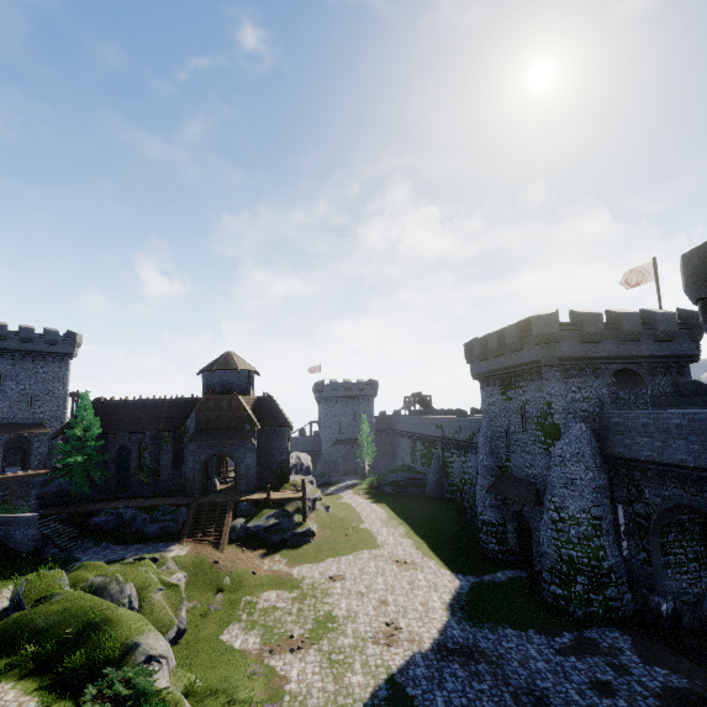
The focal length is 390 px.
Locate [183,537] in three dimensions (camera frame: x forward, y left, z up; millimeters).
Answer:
(28799, 12658, -13773)

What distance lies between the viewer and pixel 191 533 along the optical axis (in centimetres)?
2974

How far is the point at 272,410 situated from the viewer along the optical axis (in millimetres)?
40453

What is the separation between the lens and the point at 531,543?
94.0ft

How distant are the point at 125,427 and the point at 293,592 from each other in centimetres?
2380

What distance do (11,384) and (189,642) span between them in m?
43.0

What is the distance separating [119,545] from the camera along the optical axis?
28180 millimetres

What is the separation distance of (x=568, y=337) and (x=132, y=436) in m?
38.1

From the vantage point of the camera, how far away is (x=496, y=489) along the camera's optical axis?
29.5 metres

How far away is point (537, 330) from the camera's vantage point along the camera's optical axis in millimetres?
24490

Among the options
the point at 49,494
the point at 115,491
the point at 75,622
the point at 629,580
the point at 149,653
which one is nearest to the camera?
the point at 149,653

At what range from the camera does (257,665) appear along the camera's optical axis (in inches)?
655

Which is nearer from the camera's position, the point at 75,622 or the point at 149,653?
the point at 149,653

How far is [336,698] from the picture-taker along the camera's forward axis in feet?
49.7

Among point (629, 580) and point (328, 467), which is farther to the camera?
point (328, 467)

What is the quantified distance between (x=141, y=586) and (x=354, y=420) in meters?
53.9

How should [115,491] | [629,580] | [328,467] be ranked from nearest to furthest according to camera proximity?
[629,580], [115,491], [328,467]

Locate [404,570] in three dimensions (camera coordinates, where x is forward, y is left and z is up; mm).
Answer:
(27244, -3506, -15244)

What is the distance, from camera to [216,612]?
2211 cm

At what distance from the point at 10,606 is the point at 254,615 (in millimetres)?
11303

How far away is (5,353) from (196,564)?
39.0 m

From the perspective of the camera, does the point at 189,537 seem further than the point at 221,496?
No

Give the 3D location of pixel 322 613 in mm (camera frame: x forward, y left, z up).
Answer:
(21677, 1733, -14611)
